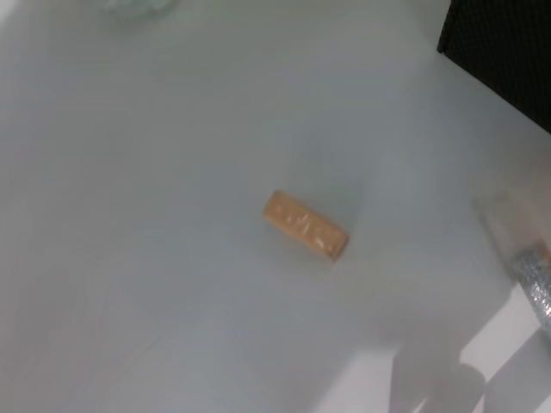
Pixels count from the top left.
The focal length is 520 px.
Operator: How long would the tan eraser located at (306, 225) be if I held it up to a ruler?
Robot: Approximately 3.3 cm
Operator: The tan eraser located at (306, 225) width?
Robot: Approximately 1.2 cm
Operator: What is the Euclidean distance between the pen holder located at (508, 44) and the tan eraser located at (306, 225)?
Robot: Approximately 9.2 cm
